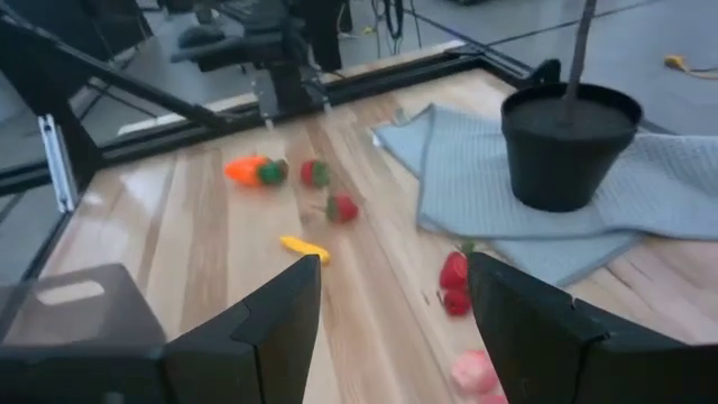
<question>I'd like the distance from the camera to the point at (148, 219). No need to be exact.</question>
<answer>Roughly 49 centimetres from the viewpoint.</answer>
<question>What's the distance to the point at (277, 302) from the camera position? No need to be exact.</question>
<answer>It's roughly 7 centimetres from the lens.</answer>
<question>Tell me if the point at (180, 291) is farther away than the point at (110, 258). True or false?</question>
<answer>false</answer>
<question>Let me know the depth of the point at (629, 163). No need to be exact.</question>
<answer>Estimated at 41 centimetres.</answer>
